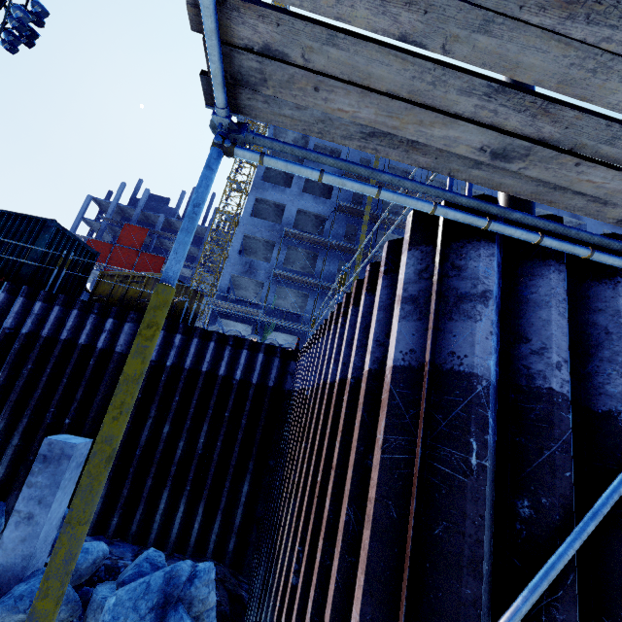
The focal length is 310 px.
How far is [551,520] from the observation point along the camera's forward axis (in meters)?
1.61

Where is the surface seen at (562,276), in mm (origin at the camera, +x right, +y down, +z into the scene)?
(1635, -224, 2023)

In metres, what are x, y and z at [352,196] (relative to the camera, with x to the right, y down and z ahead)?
(4.37, -12.09, 32.94)

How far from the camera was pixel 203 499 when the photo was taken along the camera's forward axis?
8.26 m

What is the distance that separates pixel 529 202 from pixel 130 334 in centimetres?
980

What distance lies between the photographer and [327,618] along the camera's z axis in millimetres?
2082

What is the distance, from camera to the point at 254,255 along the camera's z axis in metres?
32.7

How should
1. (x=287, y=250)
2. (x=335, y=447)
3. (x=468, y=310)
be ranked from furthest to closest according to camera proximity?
(x=287, y=250) > (x=335, y=447) > (x=468, y=310)

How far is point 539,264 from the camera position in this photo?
2072 millimetres

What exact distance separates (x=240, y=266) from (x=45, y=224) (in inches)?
650

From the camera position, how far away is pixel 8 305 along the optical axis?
891cm

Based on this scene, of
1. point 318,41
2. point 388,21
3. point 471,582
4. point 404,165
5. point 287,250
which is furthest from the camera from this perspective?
point 404,165

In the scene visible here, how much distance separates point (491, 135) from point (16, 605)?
804 cm

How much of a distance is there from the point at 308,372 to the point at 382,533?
4.69 metres

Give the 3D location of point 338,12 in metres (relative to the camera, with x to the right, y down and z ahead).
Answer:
(0.11, -1.14, 1.18)

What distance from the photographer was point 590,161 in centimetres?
153

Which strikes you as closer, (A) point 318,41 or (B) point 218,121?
(A) point 318,41

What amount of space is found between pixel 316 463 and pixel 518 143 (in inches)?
138

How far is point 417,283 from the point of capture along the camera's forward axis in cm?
215

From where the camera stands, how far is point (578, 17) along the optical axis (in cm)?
106

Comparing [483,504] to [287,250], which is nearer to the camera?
[483,504]

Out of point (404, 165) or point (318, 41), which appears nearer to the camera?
point (318, 41)

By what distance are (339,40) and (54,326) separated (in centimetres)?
1076
